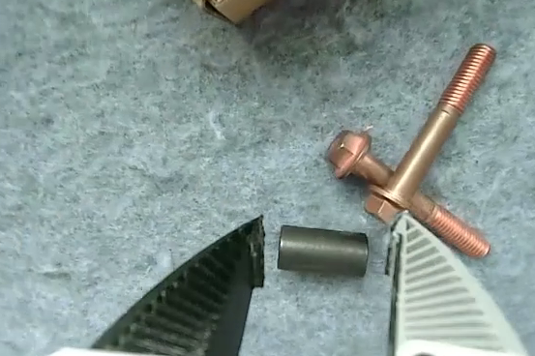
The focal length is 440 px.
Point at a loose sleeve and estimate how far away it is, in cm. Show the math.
Location: (323, 251)
Opposite edges: (278, 247), (368, 256)
Size in the image = sqrt((368 - 278)^2 + (256 - 247)^2) = 90 px
Actual size ≈ 3.4 cm
Distance from the camera = focal length * actual size / size in the image = 440 * 3.4 / 90 = 16.6 cm
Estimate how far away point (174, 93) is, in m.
0.174
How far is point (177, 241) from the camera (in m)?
0.185
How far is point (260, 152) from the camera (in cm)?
17.6
